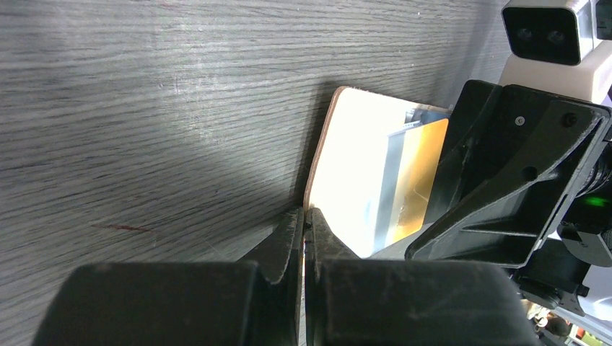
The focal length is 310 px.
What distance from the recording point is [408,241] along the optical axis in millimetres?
267

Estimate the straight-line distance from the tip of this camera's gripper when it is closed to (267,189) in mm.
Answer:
26

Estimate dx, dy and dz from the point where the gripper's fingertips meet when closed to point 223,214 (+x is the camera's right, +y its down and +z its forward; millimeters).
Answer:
(-29, -3, -30)

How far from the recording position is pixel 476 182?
8.35 inches

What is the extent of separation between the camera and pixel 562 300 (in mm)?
385

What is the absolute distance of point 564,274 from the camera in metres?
0.38

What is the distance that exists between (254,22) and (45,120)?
6.2cm

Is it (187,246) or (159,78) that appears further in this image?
(187,246)

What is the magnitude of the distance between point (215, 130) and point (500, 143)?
0.594 ft

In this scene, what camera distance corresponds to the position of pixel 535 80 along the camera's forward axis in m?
0.19

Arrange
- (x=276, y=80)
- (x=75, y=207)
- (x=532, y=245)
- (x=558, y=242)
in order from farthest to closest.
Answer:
1. (x=558, y=242)
2. (x=532, y=245)
3. (x=276, y=80)
4. (x=75, y=207)

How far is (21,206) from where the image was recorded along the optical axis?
0.244ft

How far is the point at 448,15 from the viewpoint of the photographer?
17.7 centimetres

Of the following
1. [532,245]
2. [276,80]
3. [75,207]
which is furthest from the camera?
[532,245]

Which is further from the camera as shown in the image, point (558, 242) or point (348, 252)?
point (558, 242)

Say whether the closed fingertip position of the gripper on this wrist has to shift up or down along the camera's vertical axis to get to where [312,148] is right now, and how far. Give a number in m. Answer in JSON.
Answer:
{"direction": "up", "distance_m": 0.030}

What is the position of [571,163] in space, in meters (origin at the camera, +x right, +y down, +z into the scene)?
(0.140, -0.006, 0.163)

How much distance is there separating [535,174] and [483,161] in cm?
4.5

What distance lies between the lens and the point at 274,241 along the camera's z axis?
0.10 metres

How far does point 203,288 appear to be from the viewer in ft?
0.11

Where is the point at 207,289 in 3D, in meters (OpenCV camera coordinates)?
(-0.010, 0.012, 0.033)

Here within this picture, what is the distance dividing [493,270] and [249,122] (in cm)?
9.2

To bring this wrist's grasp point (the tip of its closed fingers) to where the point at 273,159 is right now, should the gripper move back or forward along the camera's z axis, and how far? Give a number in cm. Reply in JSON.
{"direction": "back", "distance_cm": 2.2}

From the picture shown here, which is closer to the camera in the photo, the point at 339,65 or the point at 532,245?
the point at 339,65

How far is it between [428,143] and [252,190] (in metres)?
0.13

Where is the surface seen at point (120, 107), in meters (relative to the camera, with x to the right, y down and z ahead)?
(-0.048, -0.018, 0.081)

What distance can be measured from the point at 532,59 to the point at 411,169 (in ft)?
0.34
